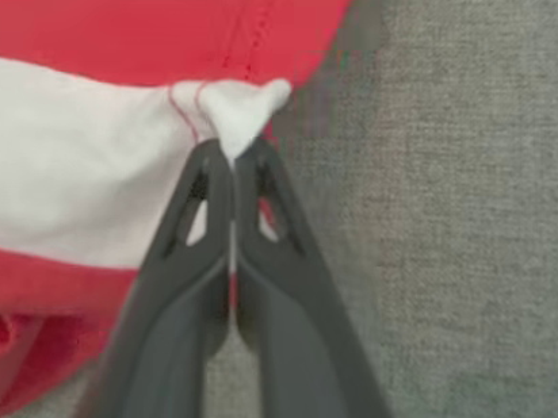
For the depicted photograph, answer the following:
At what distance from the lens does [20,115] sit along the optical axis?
128mm

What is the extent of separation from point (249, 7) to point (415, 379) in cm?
8.2

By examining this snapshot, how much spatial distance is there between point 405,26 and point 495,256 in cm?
5.3

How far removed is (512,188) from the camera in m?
0.143

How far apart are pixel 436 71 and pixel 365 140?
2.2cm

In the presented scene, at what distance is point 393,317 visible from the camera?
0.479ft

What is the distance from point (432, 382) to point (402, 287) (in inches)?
0.74

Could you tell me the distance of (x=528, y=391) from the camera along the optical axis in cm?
14.0

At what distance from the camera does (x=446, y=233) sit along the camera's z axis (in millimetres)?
145

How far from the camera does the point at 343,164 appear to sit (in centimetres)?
15.0

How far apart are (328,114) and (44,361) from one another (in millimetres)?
85

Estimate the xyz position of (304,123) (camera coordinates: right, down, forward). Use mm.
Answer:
(6, -19, 153)

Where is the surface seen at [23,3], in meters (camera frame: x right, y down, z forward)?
(-0.058, -0.047, 0.142)

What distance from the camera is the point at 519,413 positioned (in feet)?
0.461

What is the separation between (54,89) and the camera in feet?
0.421

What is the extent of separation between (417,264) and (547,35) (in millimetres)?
56

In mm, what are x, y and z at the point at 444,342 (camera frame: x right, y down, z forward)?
(33, 26, 144)

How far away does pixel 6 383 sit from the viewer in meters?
0.148
